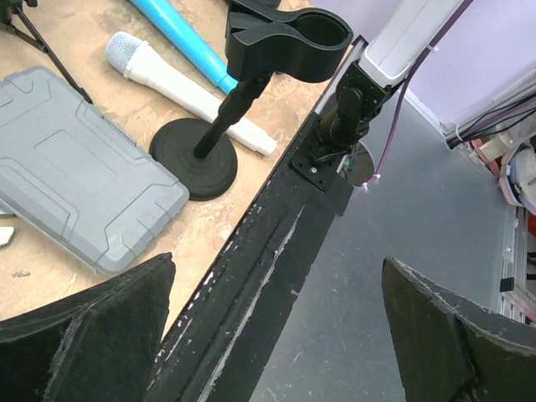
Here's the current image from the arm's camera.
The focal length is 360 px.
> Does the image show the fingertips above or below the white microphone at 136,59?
below
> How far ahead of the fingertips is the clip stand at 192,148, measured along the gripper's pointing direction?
262 millimetres
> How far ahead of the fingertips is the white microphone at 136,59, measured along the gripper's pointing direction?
319 millimetres
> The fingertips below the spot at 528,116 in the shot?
yes
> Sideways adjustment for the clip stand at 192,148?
120 millimetres left
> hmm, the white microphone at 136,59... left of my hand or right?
left
